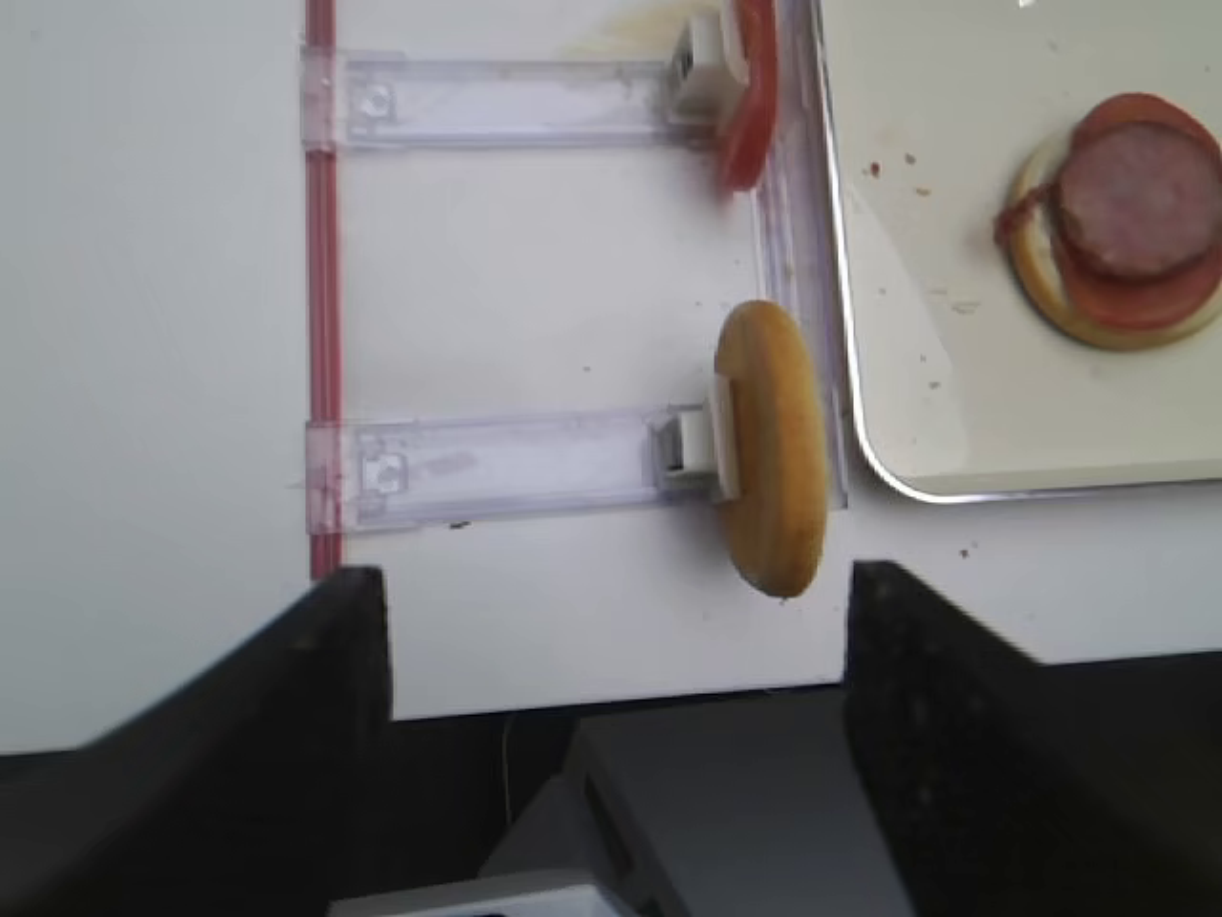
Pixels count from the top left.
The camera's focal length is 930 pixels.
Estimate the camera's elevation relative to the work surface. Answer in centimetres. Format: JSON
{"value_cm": 33.4}
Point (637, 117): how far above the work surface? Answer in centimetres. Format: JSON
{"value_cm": 0.0}
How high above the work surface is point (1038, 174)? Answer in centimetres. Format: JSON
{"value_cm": 1.7}
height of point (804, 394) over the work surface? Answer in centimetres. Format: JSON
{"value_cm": 9.5}
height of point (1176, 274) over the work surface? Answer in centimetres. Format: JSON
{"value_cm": 3.4}
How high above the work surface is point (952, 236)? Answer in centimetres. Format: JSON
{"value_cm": 0.0}
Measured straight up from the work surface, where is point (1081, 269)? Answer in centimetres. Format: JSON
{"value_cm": 2.3}
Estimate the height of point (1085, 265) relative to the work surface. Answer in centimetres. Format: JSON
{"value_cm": 2.5}
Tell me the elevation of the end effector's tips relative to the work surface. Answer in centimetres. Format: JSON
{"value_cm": 21.1}
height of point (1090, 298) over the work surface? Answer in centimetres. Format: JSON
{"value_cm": 2.1}
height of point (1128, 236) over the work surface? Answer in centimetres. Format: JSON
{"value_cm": 3.4}
